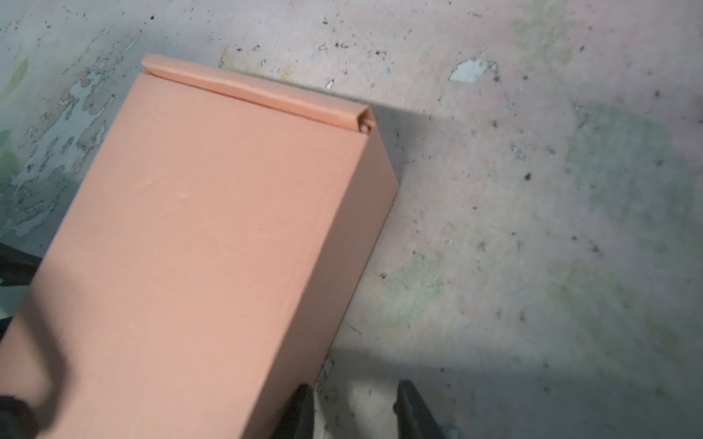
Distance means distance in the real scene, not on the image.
Q: Kindly provide the distance between the spot at pixel <610, 36> and the spot at pixel <190, 219>.
A: 163 millimetres.
Q: Say the depth of the spot at pixel <243, 361>.
A: 75 millimetres.
Q: More than 200 millimetres between the camera and the spot at pixel <610, 36>?
A: No.
Q: Could you estimate how far the spot at pixel <560, 69> is from the camera?
A: 111 millimetres.
Q: Estimate depth: the spot at pixel <476, 244>.
A: 102 millimetres.
